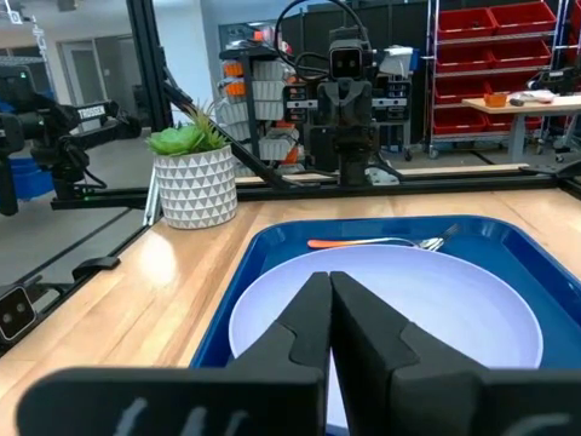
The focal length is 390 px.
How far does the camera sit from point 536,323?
0.31 metres

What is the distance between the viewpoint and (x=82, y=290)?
48.2cm

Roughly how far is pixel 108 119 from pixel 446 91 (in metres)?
4.05

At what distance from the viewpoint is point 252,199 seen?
29.49 inches

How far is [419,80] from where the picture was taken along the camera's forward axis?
4.17 metres

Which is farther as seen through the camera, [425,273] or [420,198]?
[420,198]

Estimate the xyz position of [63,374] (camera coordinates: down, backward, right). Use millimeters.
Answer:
(14, -34, -20)

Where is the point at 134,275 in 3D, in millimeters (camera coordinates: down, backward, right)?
(75, -509, -204)

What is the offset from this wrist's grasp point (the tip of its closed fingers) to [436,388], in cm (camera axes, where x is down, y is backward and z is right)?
(0.0, 6.5, 0.6)

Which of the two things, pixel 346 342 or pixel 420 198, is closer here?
pixel 346 342

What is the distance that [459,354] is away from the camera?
2.42 inches

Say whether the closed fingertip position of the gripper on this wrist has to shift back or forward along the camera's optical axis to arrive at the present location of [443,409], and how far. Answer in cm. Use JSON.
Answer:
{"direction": "back", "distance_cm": 6.7}

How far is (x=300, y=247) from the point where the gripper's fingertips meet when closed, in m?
0.44

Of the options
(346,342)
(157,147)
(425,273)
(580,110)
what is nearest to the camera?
(346,342)

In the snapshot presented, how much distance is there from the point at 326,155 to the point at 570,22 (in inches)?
170.01

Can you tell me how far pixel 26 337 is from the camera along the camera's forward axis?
396mm

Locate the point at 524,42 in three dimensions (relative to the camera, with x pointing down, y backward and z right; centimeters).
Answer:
(-173.5, -385.3, 232.4)

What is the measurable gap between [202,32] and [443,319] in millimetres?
3856

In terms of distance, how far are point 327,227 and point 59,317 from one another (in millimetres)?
348

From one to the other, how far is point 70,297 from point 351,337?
0.48 meters

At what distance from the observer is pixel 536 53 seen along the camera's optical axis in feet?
12.68

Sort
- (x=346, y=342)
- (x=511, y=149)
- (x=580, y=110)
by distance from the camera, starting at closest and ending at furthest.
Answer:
(x=346, y=342) < (x=580, y=110) < (x=511, y=149)

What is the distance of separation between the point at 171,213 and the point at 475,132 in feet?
13.79

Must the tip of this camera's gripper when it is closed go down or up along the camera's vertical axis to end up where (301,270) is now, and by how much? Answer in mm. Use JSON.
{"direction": "down", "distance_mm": 35}

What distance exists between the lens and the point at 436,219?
538 millimetres

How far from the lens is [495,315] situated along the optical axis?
1.130 ft

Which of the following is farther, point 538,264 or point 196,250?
point 196,250
